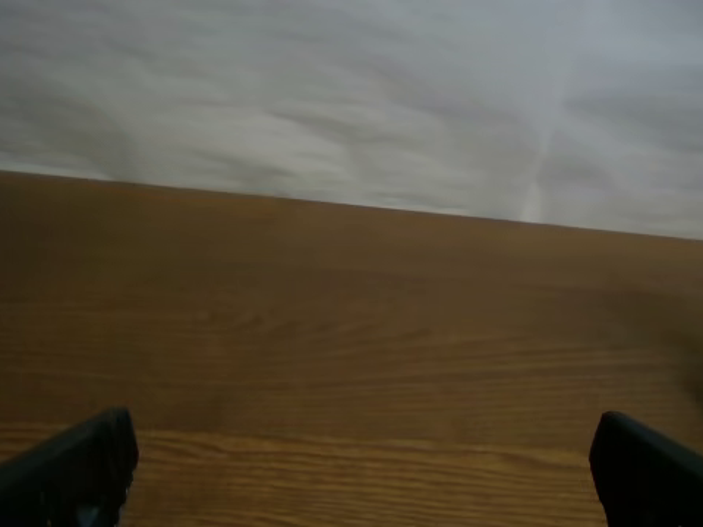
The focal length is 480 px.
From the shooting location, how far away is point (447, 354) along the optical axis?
389 millimetres

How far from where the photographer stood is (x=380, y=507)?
10.57 inches

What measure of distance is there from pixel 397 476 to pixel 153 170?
0.507 meters

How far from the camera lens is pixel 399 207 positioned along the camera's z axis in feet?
2.119

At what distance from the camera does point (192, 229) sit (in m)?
0.522

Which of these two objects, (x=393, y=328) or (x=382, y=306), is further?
(x=382, y=306)

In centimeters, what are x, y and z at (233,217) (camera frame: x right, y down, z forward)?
(-13.7, -5.4, 55.7)

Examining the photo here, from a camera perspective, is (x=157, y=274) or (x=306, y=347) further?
(x=157, y=274)

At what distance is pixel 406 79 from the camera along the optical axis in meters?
0.561

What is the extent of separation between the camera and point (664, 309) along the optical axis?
486 mm

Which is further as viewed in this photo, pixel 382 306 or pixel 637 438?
pixel 382 306

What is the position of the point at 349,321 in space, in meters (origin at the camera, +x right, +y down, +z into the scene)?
(-0.002, 0.050, 0.412)

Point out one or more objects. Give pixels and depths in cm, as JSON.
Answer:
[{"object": "pale wall", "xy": [337, 88], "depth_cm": 56.8}]

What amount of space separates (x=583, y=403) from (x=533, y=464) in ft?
0.270

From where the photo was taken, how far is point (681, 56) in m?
0.544

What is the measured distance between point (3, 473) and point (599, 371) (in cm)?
41.7

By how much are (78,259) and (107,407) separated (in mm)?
197

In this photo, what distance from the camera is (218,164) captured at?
616mm
